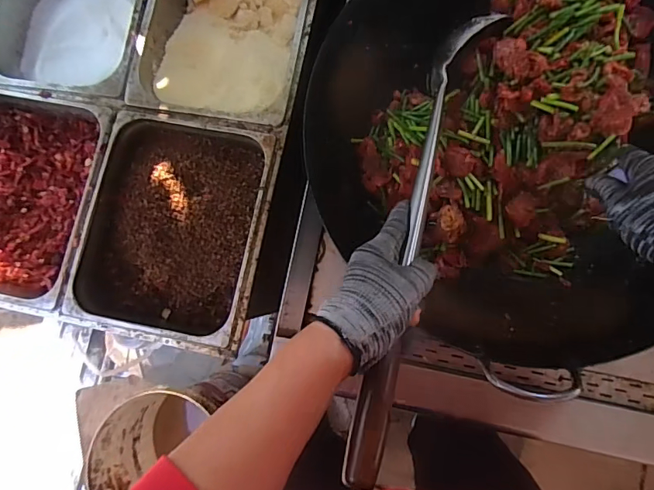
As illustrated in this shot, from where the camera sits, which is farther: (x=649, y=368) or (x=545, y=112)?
(x=649, y=368)

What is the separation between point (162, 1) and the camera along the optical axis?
725 mm

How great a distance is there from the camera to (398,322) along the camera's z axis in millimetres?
347

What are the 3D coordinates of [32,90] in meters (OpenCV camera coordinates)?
(-0.458, -0.245, 0.723)

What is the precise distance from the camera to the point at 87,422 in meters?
1.220

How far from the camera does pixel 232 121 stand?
67.4 centimetres

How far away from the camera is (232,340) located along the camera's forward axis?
2.102ft

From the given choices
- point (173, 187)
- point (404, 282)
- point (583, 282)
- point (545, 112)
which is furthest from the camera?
point (173, 187)

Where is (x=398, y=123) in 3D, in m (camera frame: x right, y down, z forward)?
(0.086, -0.145, 0.524)

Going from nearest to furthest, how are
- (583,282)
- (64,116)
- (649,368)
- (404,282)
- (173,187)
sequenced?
1. (404,282)
2. (583,282)
3. (649,368)
4. (173,187)
5. (64,116)

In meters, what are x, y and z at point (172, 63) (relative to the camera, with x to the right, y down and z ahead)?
(-0.251, -0.298, 0.739)

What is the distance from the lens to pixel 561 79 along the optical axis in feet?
1.396

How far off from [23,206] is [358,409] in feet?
2.243

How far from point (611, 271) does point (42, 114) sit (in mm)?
873

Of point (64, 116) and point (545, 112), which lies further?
point (64, 116)

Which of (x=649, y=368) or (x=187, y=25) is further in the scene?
(x=187, y=25)

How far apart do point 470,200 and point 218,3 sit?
562 mm

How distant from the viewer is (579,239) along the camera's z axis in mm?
532

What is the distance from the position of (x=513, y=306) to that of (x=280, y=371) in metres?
0.305

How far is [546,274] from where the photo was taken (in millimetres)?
528

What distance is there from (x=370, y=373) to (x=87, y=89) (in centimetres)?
62.7

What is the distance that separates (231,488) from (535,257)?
42.0cm

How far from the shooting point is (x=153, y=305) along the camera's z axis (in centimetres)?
69.6
